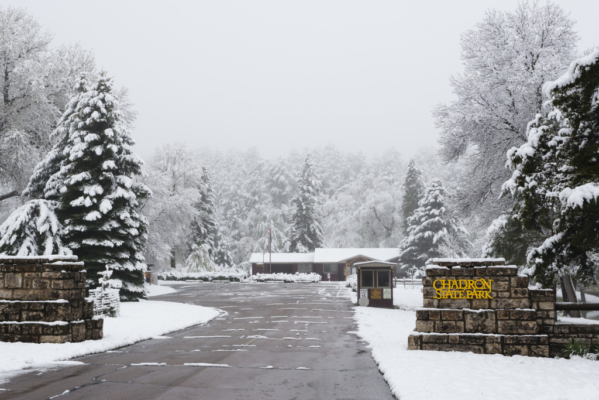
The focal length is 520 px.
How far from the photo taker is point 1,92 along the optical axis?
28.1 metres

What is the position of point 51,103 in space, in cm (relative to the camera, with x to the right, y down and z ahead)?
(-1461, -569, 3086)

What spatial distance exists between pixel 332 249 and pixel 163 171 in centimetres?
2751

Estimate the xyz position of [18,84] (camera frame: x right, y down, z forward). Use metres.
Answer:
(-15.11, -6.20, 28.14)

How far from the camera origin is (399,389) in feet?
27.1

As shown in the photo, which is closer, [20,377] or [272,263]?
[20,377]

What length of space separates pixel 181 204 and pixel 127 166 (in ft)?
54.5

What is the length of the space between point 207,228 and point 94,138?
5051 centimetres

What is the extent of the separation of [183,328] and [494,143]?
14.5 m

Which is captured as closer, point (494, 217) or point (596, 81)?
point (596, 81)

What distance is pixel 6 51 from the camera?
2773 centimetres

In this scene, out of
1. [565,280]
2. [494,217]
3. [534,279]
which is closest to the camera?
[534,279]

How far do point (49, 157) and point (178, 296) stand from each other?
13.9 meters

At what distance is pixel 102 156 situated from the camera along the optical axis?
30.6 meters

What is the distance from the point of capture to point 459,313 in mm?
12172

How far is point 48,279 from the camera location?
13359 mm

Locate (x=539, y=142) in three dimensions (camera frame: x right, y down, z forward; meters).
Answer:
(5.84, -1.41, 12.73)

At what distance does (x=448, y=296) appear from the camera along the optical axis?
40.5 ft

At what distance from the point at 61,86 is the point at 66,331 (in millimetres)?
22950

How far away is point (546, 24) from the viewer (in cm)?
2198

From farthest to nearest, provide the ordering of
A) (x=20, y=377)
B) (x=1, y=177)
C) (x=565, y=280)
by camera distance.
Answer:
1. (x=1, y=177)
2. (x=565, y=280)
3. (x=20, y=377)

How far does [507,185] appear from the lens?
58.2ft

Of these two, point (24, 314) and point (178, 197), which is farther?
point (178, 197)
